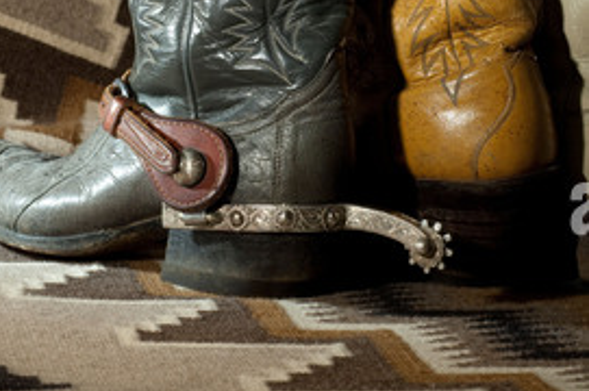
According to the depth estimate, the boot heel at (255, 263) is 86 centimeters from the camera.
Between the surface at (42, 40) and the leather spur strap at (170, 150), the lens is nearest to the leather spur strap at (170, 150).
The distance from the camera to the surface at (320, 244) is 87 centimeters.
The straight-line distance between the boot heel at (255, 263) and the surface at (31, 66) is 35 centimeters.
